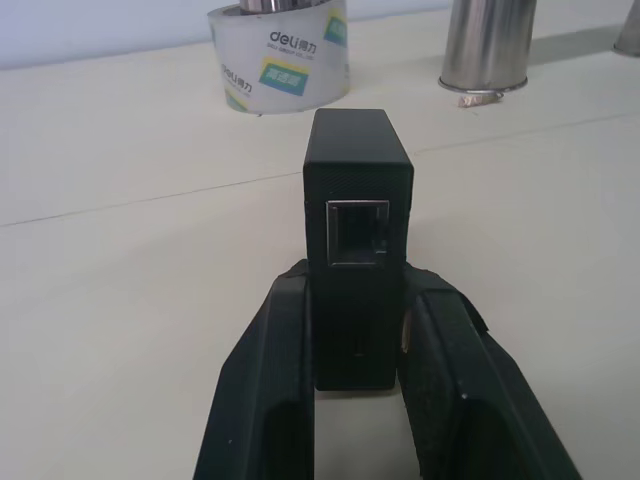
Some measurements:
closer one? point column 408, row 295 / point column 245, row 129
point column 408, row 295
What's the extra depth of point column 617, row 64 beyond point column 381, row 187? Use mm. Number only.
222
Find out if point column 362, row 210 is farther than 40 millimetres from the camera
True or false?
True
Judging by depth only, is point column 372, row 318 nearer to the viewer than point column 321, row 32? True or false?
True
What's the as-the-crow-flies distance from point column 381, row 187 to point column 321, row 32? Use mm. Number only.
221
